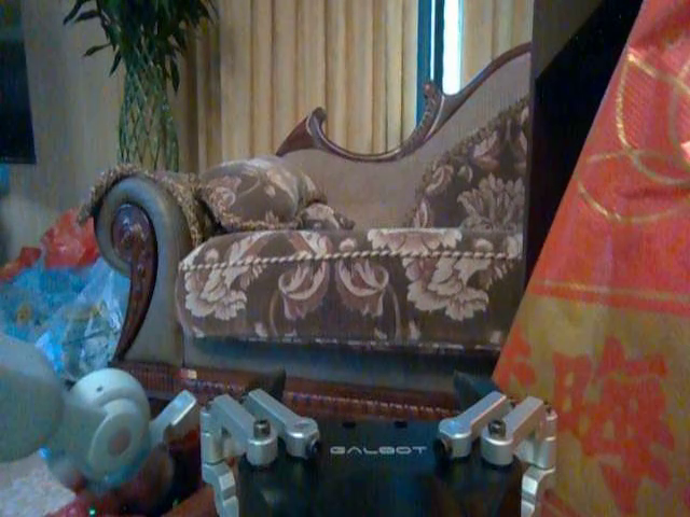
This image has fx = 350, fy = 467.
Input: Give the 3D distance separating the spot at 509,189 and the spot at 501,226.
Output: about 0.12 meters
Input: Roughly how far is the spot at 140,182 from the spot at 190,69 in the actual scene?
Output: about 2.02 meters
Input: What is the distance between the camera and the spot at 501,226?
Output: about 1.33 meters
